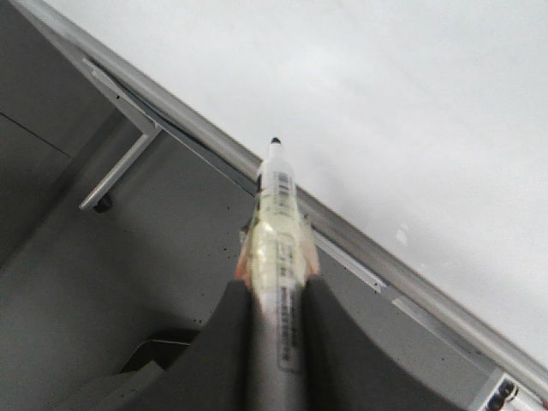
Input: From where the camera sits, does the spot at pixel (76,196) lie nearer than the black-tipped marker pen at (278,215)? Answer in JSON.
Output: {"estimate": false}
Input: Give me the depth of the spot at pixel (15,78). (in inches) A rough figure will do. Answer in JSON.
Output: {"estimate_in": 37}
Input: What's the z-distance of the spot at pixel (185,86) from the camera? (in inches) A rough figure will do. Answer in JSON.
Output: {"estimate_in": 12}
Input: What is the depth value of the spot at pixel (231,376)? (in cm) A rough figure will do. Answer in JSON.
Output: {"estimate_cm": 7}
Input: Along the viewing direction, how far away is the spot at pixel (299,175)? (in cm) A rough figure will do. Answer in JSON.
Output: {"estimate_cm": 28}
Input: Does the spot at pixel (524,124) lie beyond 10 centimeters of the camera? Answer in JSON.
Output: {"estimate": true}
